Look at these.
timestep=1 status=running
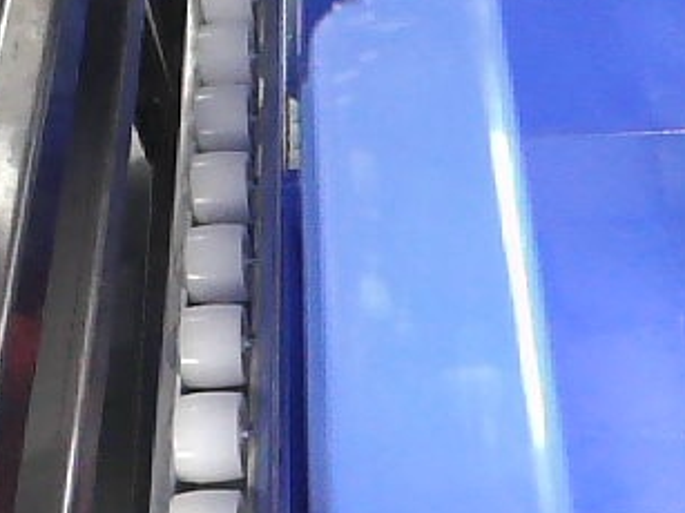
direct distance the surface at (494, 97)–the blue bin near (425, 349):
3 centimetres
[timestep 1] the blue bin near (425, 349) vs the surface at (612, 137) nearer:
the blue bin near (425, 349)
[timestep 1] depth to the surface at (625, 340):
29 centimetres
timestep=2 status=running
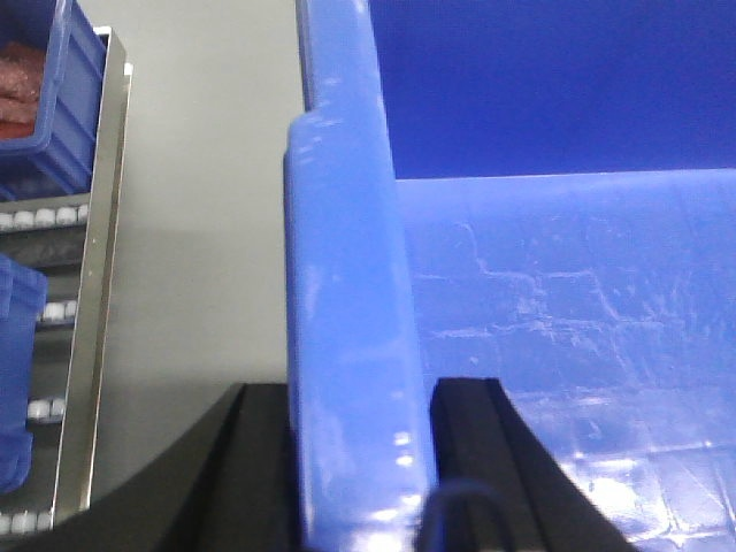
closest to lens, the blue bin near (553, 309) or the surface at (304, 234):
the surface at (304, 234)
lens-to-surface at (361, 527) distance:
8 centimetres
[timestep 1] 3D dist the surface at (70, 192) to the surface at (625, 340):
24 centimetres
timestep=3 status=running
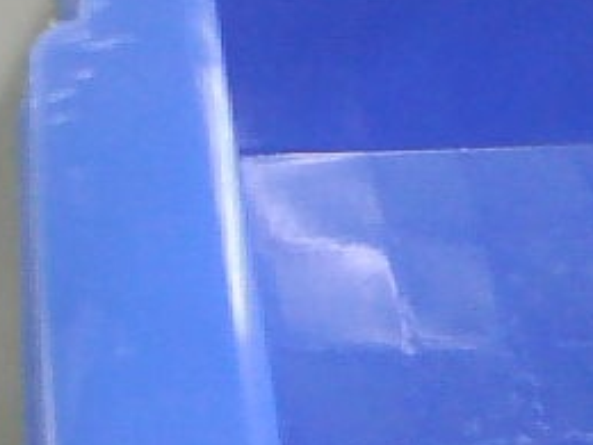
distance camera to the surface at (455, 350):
30 centimetres
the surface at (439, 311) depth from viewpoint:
31 centimetres
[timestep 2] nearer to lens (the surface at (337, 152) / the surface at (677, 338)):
the surface at (337, 152)
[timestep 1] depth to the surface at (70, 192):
44 centimetres
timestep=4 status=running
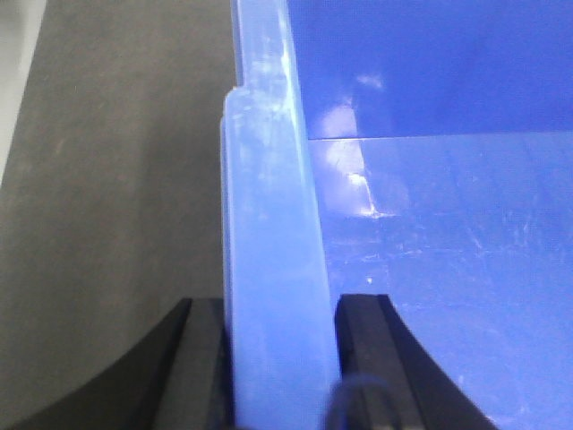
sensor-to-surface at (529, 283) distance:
28 centimetres
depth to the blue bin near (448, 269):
28 centimetres
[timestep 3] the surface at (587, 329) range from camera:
31 centimetres
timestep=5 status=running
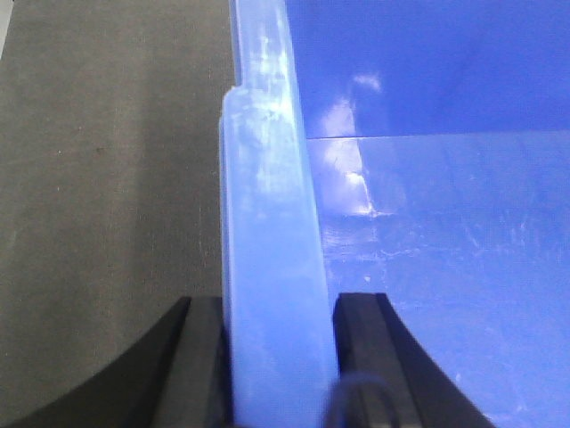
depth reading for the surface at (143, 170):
50 centimetres
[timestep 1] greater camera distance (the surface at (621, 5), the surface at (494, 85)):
the surface at (621, 5)
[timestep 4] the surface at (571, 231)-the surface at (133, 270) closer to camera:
the surface at (571, 231)
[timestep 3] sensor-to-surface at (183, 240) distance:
12 centimetres
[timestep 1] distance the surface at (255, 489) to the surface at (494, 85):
28 centimetres
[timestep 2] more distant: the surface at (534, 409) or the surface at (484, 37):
the surface at (534, 409)
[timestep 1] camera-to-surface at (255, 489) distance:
37 centimetres
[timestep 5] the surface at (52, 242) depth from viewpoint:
45 centimetres
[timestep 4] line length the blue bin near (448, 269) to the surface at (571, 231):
7 centimetres
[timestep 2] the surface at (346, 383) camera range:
9 centimetres
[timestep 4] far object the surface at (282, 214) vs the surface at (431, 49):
the surface at (431, 49)
